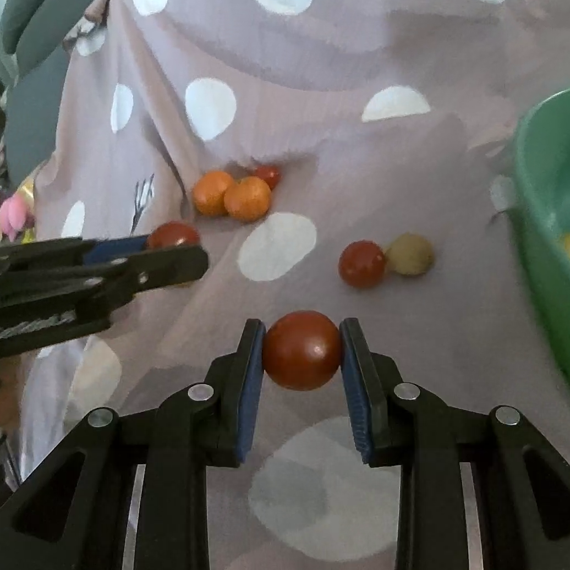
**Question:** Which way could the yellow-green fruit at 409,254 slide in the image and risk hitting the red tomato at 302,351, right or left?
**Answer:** Left

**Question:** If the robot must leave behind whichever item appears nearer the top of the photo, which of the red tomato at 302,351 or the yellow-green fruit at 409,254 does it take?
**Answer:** The red tomato

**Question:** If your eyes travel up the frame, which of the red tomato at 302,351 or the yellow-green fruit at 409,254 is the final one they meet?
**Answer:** The yellow-green fruit

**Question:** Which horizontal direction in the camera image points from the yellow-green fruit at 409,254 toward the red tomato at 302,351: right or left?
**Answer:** Left

